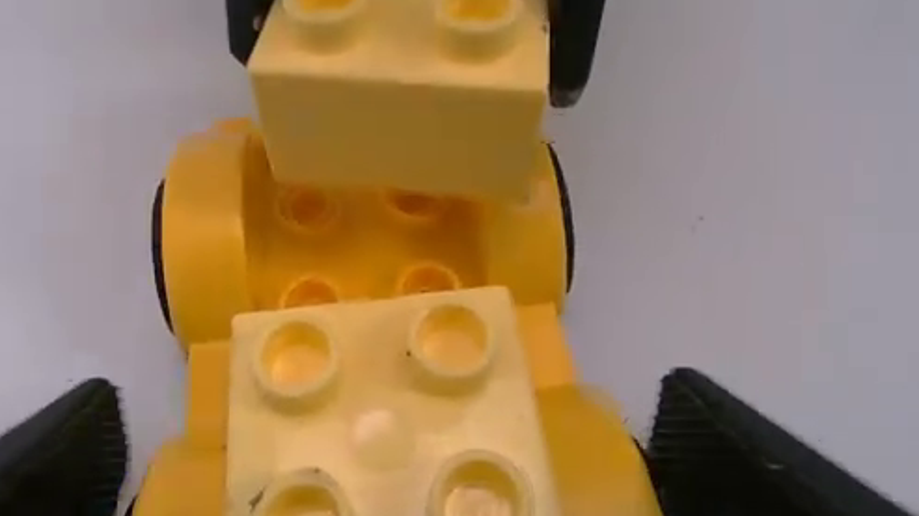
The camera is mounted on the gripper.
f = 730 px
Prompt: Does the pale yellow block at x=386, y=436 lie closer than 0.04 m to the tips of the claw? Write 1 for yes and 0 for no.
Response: 1

